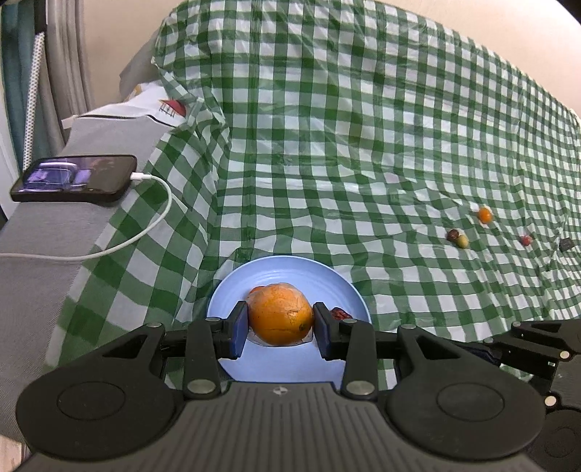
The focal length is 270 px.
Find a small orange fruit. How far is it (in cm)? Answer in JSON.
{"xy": [484, 215], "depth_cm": 53.4}
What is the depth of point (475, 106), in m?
0.558
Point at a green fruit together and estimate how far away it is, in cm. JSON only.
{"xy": [462, 241], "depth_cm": 46.9}
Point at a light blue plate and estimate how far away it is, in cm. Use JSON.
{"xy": [290, 267], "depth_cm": 38.0}
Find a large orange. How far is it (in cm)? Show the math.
Pixel: (280, 314)
Endpoints: (276, 283), (284, 346)
Span in the image = sqrt((284 - 276)^2 + (346 - 283)^2) = 64 px
Physical span: about 3.4 cm
Distance = focal length * physical span / span in the image = 270 * 3.4 / 64 = 14.3 cm
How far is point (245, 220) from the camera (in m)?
0.452
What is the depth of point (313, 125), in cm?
58.0
